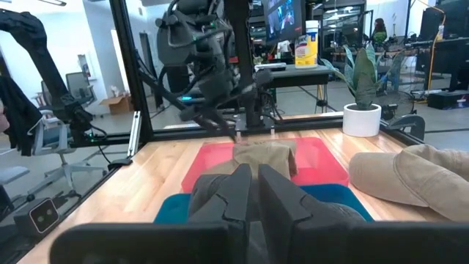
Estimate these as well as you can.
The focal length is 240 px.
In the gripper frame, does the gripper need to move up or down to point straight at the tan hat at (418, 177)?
down
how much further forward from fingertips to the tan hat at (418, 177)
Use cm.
approximately 21.8 cm
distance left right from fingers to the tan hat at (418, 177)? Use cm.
right: 27.2 cm
